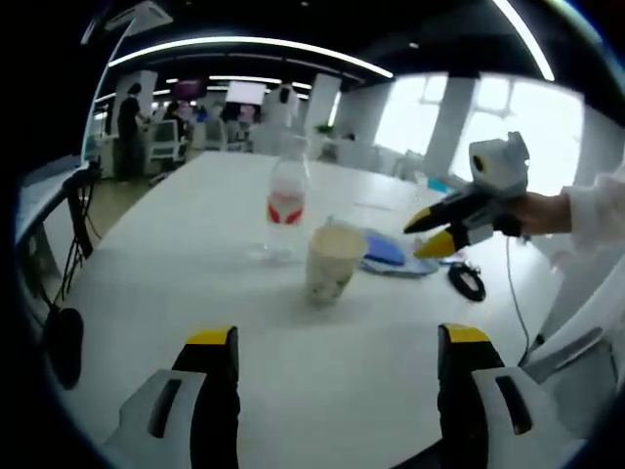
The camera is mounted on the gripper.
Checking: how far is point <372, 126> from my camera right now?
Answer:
It's 14.0 feet away.
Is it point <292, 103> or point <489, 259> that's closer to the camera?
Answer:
Point <489, 259> is nearer.
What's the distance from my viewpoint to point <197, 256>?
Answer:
0.8 feet or so.
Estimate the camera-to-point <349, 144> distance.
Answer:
About 5.3 feet from the camera.
